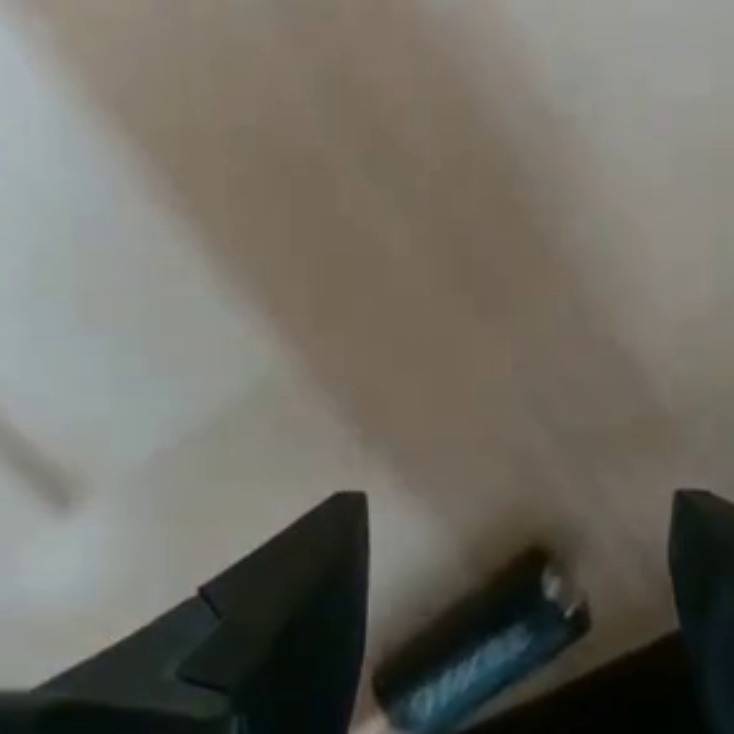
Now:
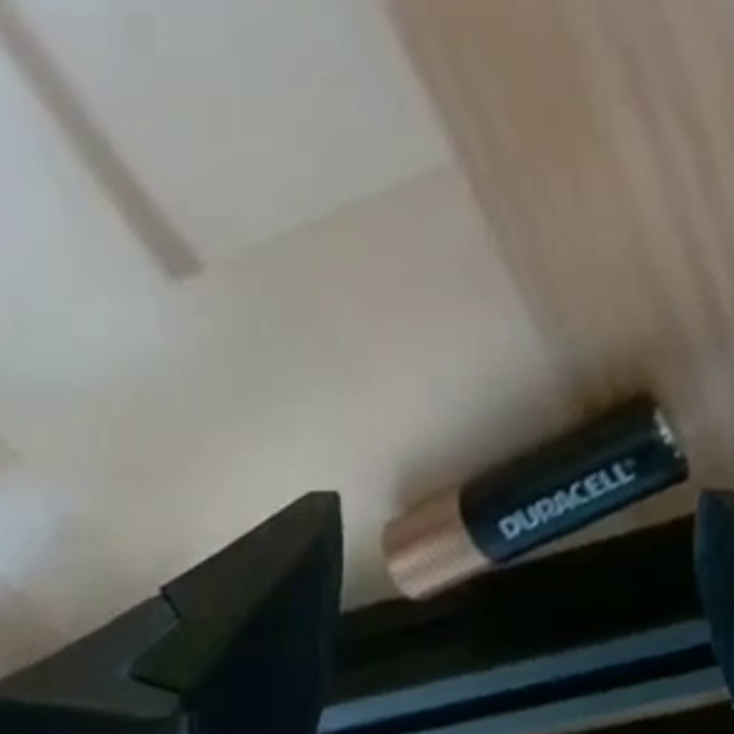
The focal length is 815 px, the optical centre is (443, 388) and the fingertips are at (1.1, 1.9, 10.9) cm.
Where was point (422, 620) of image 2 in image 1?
out of view
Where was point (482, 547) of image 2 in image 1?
[402, 730]
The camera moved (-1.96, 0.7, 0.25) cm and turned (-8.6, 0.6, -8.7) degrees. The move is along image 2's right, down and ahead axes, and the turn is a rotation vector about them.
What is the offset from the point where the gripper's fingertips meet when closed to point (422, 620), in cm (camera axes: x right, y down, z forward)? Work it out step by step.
Same point in image 1: out of view, so can't triangulate
Depth: about 15.2 cm
Right of the camera = (x - centre x) * depth / focal length = (422 - 443) * 15.2 / 815 = -0.4 cm
Down from the camera = (y - centre y) * depth / focal length = (620 - 388) * 15.2 / 815 = 4.3 cm
From the fingertips = (right, down, depth) - fingertips = (-0.4, 4.3, 15.2) - (1.1, 1.9, 10.9) = (-1.5, 2.4, 4.3) cm
Between the fingers? no
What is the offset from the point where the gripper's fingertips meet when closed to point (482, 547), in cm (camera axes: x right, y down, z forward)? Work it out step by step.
Same point in image 1: (402, 730)
Lens distortion: small
Without the rotation = (402, 730) rotated by (8.6, -0.6, 8.7) degrees = (356, 584)
Shift in x = 356 - 482 = -126 px
Pixels from centre = 356 - 443 = -87 px
Depth = (focal length * move right - pixels from centre * move ahead) / shift = (815 * (-1.96) - (-87) * 0.25) / (-126) = (-1597.4 - (-21.75)) / (-126) = -1575.65 / (-126) = 12.5 cm
Right of the camera = (x - centre x) * depth / focal length = (482 - 443) * 12.5 / 815 = 0.6 cm
Down from the camera = (y - centre y) * depth / focal length = (547 - 388) * 12.5 / 815 = 2.4 cm
From the fingertips = (right, down, depth) - fingertips = (0.6, 2.4, 12.5) - (1.1, 1.9, 10.9) = (-0.5, 0.5, 1.6) cm
Between the fingers? maybe
